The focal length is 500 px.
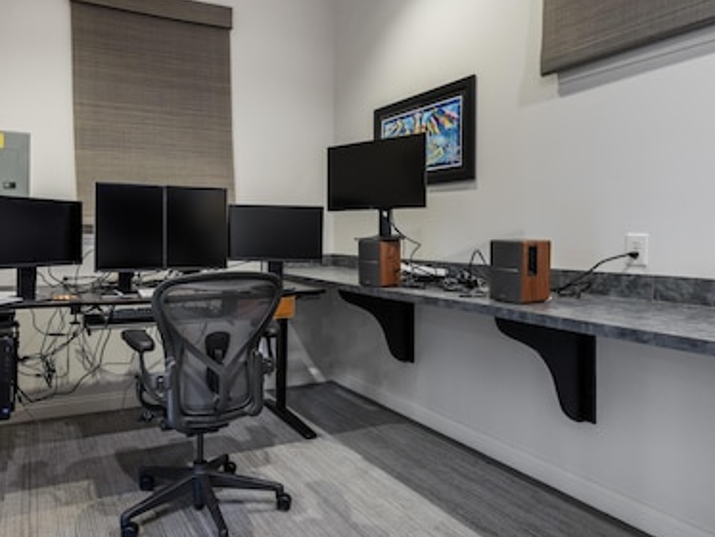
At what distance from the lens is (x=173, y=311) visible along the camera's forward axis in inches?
66.4

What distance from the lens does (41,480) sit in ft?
6.98

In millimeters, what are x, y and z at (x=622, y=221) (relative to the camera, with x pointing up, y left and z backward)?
(193, -1000, -2183)

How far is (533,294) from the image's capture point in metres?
1.99

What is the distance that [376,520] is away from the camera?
2068 millimetres

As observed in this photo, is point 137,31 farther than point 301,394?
No

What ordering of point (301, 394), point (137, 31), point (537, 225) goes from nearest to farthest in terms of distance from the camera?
point (537, 225), point (137, 31), point (301, 394)

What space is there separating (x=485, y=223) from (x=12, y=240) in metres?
2.35

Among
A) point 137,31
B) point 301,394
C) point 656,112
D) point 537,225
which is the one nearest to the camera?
point 656,112

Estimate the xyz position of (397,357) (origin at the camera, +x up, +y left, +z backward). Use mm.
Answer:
(-526, -206, -3130)

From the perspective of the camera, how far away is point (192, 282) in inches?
65.1

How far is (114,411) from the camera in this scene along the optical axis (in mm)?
3045

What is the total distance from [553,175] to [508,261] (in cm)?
65

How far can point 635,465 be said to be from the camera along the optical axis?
219cm

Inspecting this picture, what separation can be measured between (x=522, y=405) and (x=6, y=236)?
2.59 meters

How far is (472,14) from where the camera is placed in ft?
8.95

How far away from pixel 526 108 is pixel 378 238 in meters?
0.91

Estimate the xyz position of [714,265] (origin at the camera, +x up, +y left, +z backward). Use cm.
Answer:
(2, -117, -195)

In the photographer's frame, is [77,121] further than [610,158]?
Yes

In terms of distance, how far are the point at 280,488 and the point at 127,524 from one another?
1.98 ft

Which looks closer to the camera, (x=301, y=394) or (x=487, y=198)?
(x=487, y=198)

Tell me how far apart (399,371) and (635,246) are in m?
1.56

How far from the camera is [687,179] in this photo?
2009 millimetres
